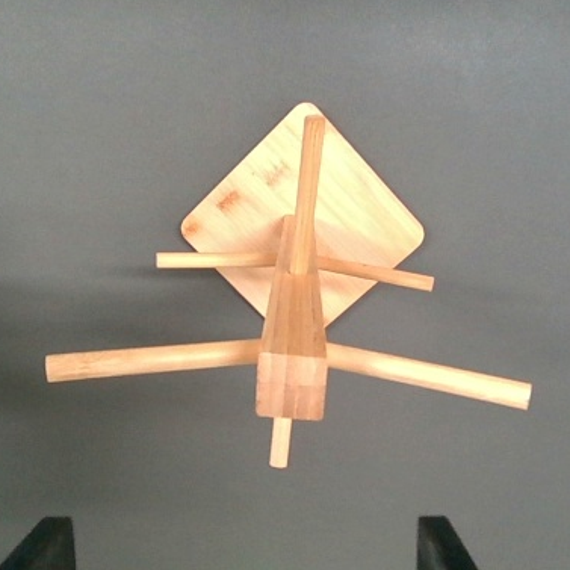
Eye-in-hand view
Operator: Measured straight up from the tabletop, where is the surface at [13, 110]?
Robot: 0.0 cm
